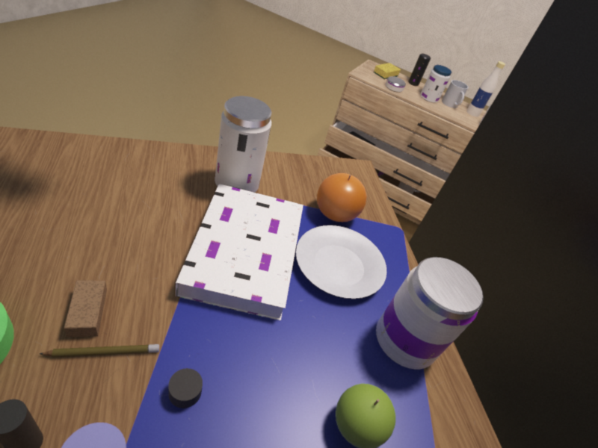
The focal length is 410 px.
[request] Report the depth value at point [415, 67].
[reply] 1848 mm
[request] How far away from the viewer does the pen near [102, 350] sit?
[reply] 455 mm
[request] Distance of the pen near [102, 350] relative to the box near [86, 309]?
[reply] 52 mm
